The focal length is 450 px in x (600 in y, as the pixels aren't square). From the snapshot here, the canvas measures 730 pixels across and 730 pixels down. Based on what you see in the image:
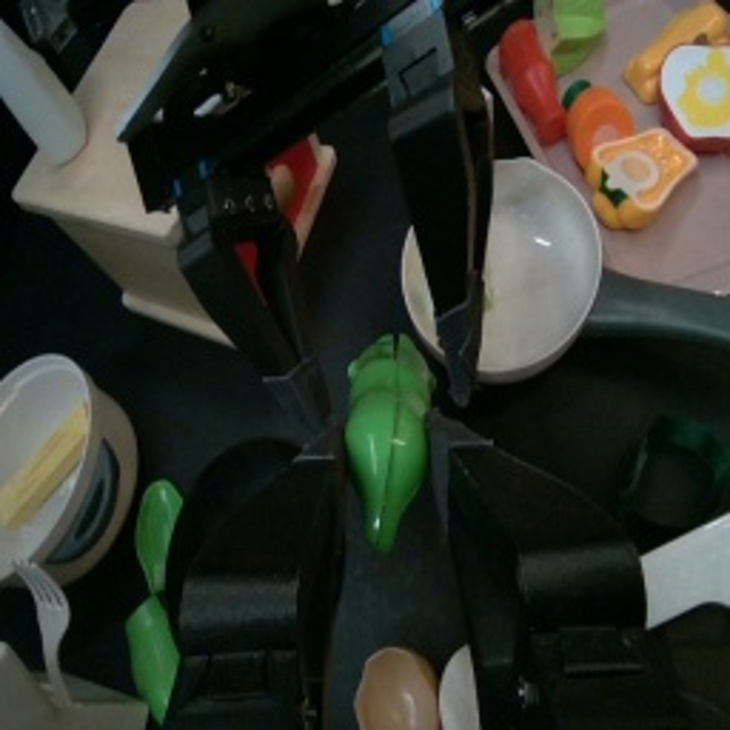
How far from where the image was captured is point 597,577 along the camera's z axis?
7.2 centimetres

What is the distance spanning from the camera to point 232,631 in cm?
6.9

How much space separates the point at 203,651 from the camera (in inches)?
2.72

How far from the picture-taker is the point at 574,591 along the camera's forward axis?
0.071m

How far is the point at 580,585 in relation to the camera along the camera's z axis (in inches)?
2.82

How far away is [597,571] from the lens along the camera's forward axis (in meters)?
0.072

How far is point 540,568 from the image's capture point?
7.2 centimetres

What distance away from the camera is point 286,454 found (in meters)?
0.245

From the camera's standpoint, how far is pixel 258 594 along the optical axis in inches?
2.77
